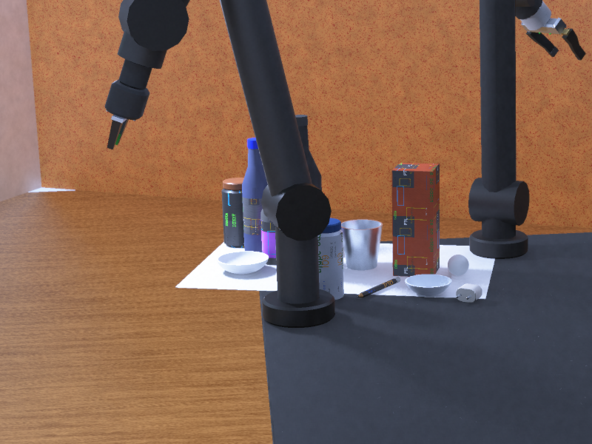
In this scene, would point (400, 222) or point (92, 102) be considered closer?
point (400, 222)

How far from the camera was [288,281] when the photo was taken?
202.5 cm

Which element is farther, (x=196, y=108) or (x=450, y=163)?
(x=196, y=108)

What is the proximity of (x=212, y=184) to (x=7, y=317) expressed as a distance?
204.5 centimetres

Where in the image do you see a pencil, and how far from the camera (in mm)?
(379, 287), 2199 mm

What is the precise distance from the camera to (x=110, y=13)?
6.506 metres

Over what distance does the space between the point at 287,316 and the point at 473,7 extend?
3.935 meters

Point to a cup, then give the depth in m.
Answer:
(361, 243), 2.314 m

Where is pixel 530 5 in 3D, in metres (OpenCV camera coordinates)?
(0.493, -0.455, 2.558)

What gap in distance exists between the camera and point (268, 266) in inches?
93.70

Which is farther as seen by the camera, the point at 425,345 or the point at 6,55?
the point at 6,55

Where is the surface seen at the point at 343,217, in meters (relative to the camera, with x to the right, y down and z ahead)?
(0.237, -0.024, 6.045)

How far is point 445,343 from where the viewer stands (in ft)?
6.303

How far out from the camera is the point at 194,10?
6.292m

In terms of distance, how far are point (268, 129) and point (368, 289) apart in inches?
15.51

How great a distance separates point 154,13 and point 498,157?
2.703 ft

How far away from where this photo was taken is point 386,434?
5.211ft

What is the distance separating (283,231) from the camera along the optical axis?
1.978m

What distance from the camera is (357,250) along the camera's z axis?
232.1 centimetres
